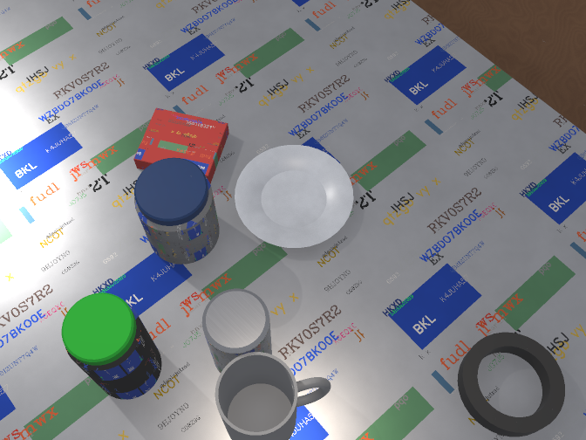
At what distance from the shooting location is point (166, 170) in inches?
28.71

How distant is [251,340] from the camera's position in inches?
24.88

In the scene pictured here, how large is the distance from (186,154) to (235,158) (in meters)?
0.067

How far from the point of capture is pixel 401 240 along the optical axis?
81.8 centimetres

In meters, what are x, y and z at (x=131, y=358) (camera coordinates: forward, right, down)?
(0.625, -0.153, 0.131)

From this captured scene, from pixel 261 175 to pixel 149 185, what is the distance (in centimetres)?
17.4

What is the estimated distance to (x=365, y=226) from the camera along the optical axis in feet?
2.712

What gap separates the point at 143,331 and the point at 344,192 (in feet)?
1.041

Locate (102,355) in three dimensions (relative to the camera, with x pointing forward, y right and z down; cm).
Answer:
(59.8, -17.3, 12.3)

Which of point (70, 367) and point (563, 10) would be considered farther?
point (563, 10)

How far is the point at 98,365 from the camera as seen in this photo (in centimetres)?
60.7

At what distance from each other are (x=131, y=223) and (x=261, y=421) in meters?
0.293

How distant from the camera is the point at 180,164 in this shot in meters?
0.733

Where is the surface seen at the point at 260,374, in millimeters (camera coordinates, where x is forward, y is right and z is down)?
(695, -34, 161)

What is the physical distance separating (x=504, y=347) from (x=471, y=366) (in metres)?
0.047

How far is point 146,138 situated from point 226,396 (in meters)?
0.358

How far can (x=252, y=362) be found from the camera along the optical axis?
0.655 m

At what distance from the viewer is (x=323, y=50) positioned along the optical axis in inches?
37.72

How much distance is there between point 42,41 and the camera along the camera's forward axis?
96.3cm
